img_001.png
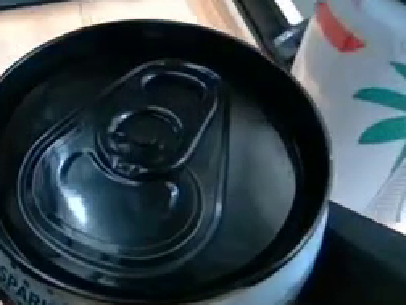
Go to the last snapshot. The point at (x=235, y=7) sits 0.424 m from the camera.
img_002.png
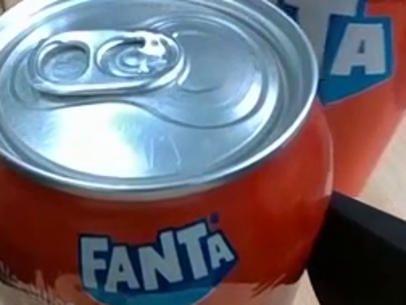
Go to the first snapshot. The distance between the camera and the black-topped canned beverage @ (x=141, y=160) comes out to 0.077 m.
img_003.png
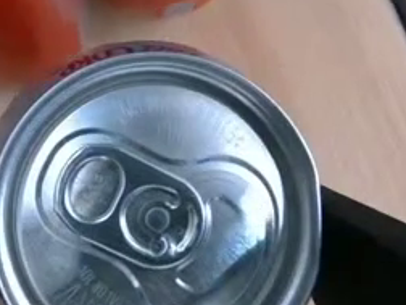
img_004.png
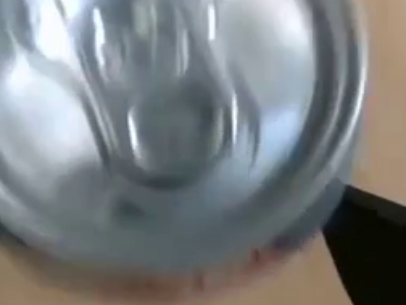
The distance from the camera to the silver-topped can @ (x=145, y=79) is 0.071 m.
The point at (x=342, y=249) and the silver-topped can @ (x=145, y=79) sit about 0.056 m from each other.
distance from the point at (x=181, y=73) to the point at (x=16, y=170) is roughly 0.026 m
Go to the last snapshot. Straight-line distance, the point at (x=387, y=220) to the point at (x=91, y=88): 0.055 m.
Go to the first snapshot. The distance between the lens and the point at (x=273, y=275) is 0.073 m.
